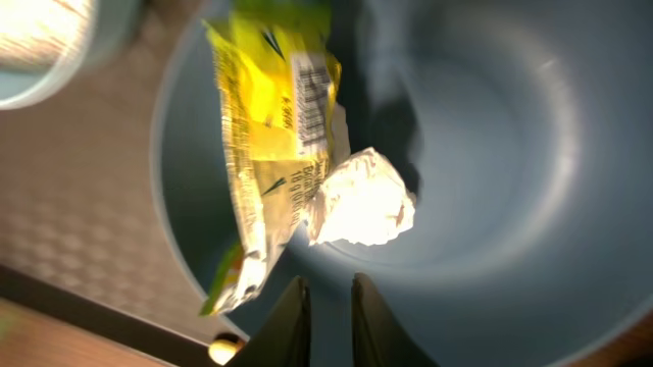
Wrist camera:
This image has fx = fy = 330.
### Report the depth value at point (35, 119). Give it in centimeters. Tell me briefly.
Along the camera's viewing axis, point (35, 119) is 18.1 cm out.

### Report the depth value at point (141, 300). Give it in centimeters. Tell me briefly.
Along the camera's viewing axis, point (141, 300) is 22.9 cm out.

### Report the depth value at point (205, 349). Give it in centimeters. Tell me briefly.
Along the camera's viewing axis, point (205, 349) is 24.3 cm out.

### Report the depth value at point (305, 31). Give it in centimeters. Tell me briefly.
Along the camera's viewing axis, point (305, 31) is 10.2 cm out.

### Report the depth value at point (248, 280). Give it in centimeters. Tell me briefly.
Along the camera's viewing axis, point (248, 280) is 12.6 cm out.

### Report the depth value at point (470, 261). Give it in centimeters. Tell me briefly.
Along the camera's viewing axis, point (470, 261) is 17.9 cm out.

